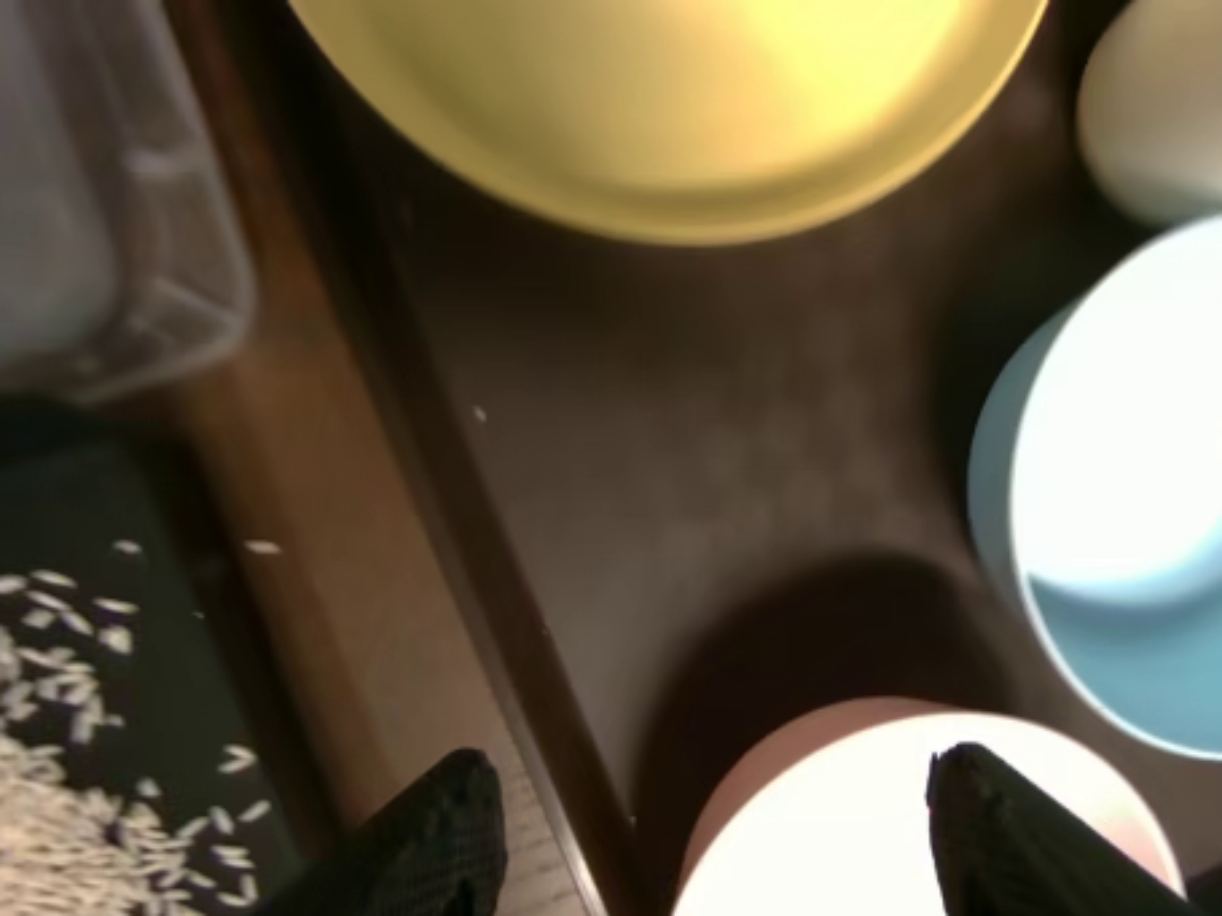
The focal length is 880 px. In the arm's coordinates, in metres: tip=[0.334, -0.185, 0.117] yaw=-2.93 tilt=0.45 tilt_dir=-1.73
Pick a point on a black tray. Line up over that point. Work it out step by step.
Black tray: pixel (680, 415)
Going straight down, the gripper lands at: (617, 603)
Error right in the picture ≈ 0.015 m
Error up in the picture ≈ 0.047 m
Picture right, in the arm's axes = (cos(yaw), sin(yaw)) = (cos(-2.93), sin(-2.93)) = (-0.978, -0.210)
Picture up, in the arm's axes = (-sin(yaw), cos(yaw)) = (0.210, -0.978)
Move = error right × picture right + error up × picture up = 0.015 × (-0.978, -0.210) + 0.047 × (0.210, -0.978) = (-0.005, -0.049) m
Target = tip + move = (0.334, -0.185) + (-0.005, -0.049) = (0.329, -0.234) m
Length of the move = √((-0.005)² + (-0.049)²) = 0.049 m
Already lined up (within 0.02 m)? 0.049 ≥ 0.02, so no
